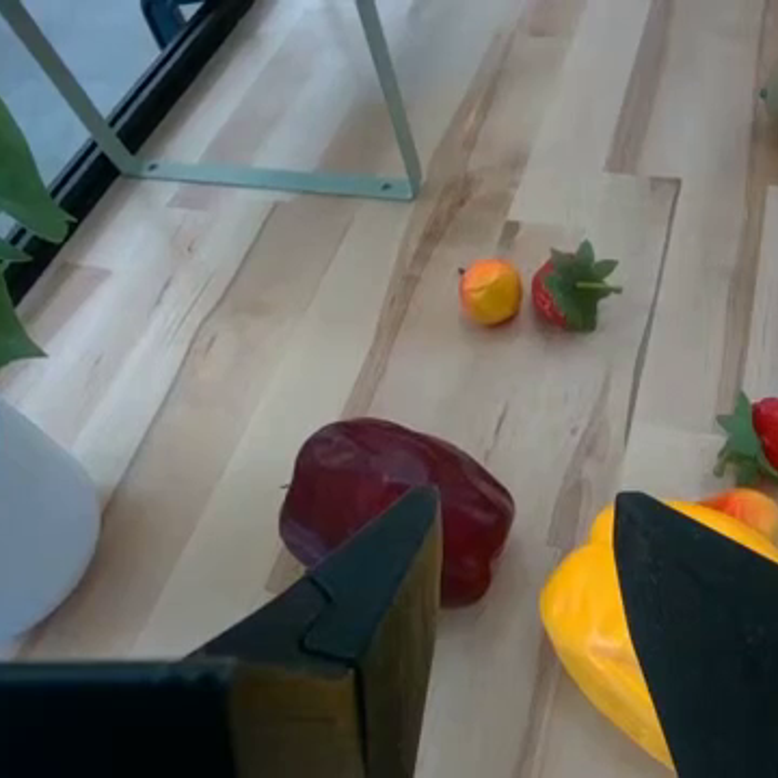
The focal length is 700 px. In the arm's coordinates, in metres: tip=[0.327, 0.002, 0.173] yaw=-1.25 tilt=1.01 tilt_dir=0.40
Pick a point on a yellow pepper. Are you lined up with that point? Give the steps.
Yellow pepper: pixel (591, 614)
Where the gripper would land if it went straight down: (551, 742)
Offset right in the image ≈ 0.014 m
Offset up in the image ≈ 0.022 m
Image right, in the arm's axes = (cos(yaw), sin(yaw)) = (cos(-1.25), sin(-1.25)) = (0.315, -0.949)
Image up, in the arm's axes = (-sin(yaw), cos(yaw)) = (0.949, 0.315)
Move = offset right · image right + offset up · image up = 0.014 · (0.315, -0.949) + 0.022 · (0.949, 0.315) = (0.025, -0.006) m
New position = tip + move = (0.327, 0.002) + (0.025, -0.006) = (0.352, -0.004) m
Distance to move = √(0.025² + (-0.006)²) = 0.026 m
Lined up (within 0.02 m)? 0.026 ≥ 0.02, so no
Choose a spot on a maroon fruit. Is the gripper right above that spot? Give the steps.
Maroon fruit: pixel (355, 472)
Where the gripper would land if it went straight down: (551, 742)
Offset right in the image ≈ -0.061 m
Offset up in the image ≈ 0.074 m
Image right, in the arm's axes = (cos(yaw), sin(yaw)) = (cos(-1.25), sin(-1.25)) = (0.315, -0.949)
Image up, in the arm's axes = (-sin(yaw), cos(yaw)) = (0.949, 0.315)
Move = offset right · image right + offset up · image up = -0.061 · (0.315, -0.949) + 0.074 · (0.949, 0.315) = (0.051, 0.081) m
New position = tip + move = (0.327, 0.002) + (0.051, 0.081) = (0.378, 0.083) m
Distance to move = √(0.051² + 0.081²) = 0.096 m
Lined up (within 0.02 m)? 0.096 ≥ 0.02, so no
